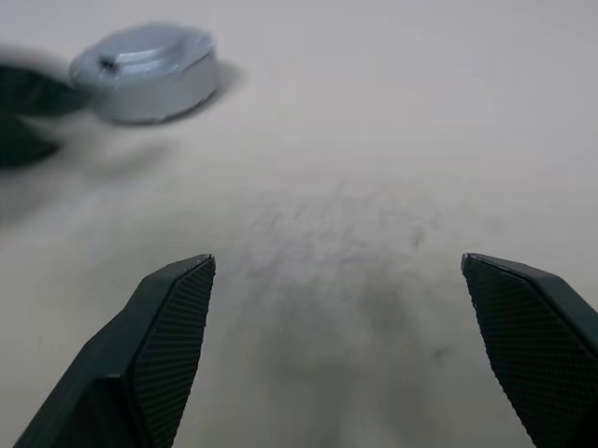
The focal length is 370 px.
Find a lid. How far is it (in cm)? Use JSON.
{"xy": [150, 50], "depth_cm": 22.1}
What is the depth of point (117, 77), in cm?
21.7
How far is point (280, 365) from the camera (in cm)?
11.9
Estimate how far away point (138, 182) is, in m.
0.196
